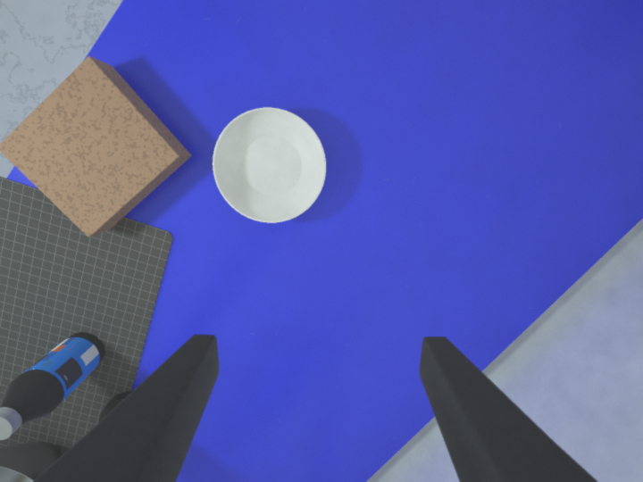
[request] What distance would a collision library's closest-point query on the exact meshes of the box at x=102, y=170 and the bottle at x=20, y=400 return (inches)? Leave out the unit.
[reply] 6.2
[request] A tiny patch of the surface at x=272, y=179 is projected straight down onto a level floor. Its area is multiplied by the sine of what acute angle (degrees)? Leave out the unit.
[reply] 90
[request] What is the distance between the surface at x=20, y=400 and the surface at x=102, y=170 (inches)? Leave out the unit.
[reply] 10.5
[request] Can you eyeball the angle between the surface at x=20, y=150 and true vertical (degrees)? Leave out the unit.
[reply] 90
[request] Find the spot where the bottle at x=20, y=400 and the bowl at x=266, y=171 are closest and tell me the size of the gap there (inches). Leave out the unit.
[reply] 11.2
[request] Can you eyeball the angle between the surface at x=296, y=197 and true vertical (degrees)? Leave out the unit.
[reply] 51
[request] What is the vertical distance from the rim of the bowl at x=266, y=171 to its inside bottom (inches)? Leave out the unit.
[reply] 1.2
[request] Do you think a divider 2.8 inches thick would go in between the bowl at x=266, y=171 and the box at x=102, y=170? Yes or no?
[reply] no
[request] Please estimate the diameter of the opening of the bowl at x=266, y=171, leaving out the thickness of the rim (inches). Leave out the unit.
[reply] 5.2
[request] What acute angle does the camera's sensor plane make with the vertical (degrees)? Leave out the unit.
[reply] 76
